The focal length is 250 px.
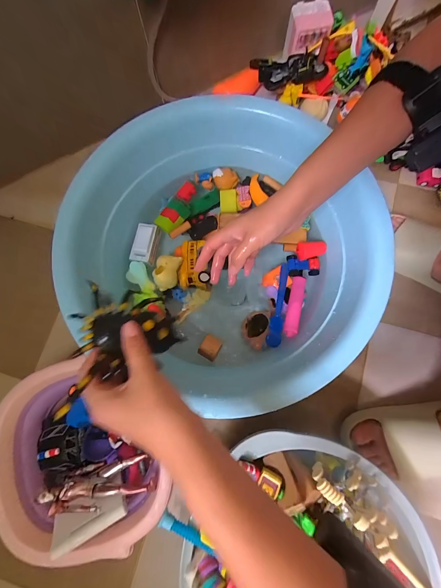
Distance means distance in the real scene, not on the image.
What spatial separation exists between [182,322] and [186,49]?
586 mm

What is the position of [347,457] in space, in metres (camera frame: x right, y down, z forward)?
(0.168, 0.216, 0.325)

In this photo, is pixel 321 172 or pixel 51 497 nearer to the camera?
pixel 321 172

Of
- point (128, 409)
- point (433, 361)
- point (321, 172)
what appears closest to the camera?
point (128, 409)

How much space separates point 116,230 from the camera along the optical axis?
0.427 metres

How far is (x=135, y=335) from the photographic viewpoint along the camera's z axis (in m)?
0.236

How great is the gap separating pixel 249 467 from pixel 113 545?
22.3 centimetres

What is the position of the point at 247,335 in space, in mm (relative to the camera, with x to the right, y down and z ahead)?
(45, 69, 410)

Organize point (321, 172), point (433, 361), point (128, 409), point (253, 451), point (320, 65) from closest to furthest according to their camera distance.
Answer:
point (128, 409) < point (321, 172) < point (253, 451) < point (433, 361) < point (320, 65)

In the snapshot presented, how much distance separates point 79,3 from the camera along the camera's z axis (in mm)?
375

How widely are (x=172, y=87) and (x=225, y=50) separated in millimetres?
259

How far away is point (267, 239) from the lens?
0.291 m

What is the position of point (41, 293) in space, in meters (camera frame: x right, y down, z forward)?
(-0.403, 0.000, 0.555)

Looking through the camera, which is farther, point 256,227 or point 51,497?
point 51,497

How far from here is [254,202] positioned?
0.449m

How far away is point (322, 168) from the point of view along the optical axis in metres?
0.268

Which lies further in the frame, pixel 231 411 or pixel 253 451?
pixel 253 451

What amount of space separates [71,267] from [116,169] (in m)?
0.178

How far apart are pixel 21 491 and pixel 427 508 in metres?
0.656

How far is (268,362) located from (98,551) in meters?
0.347

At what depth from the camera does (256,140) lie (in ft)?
1.341

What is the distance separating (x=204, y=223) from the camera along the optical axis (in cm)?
48.4

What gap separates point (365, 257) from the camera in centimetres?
33.7
